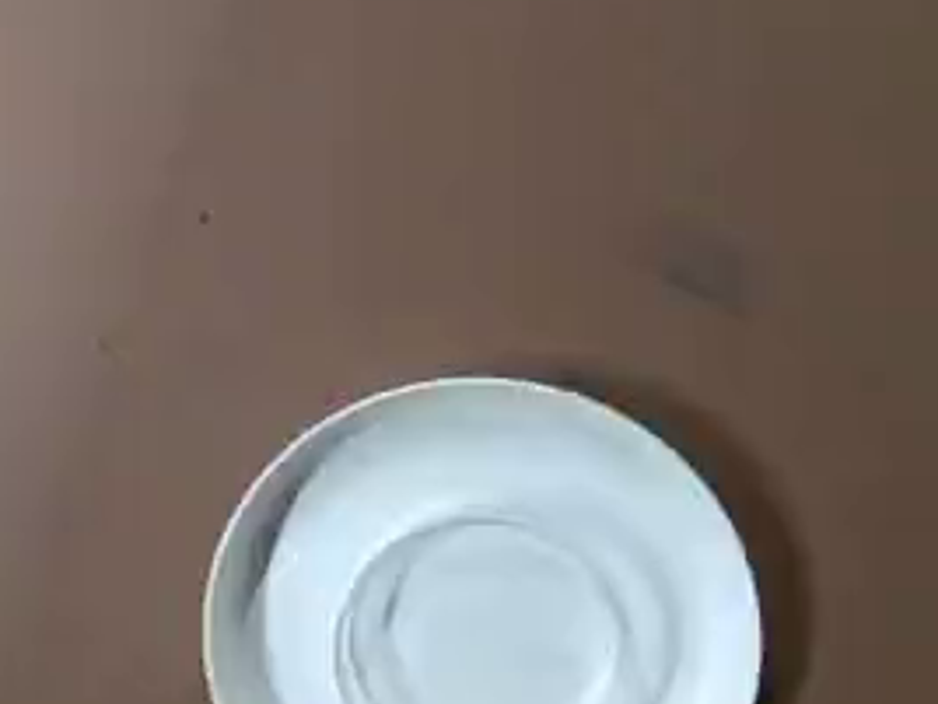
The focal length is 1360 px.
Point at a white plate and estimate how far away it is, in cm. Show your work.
Pixel: (484, 642)
Edge pixels: (204, 637), (761, 637)
Apparent size = 761 - 204 = 557 px
True size ≈ 18.3 cm
Depth = focal length · true size / apparent size = 1360 · 18.3 / 557 = 44.7 cm
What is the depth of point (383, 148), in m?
0.43
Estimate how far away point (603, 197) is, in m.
0.42
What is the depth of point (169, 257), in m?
0.45
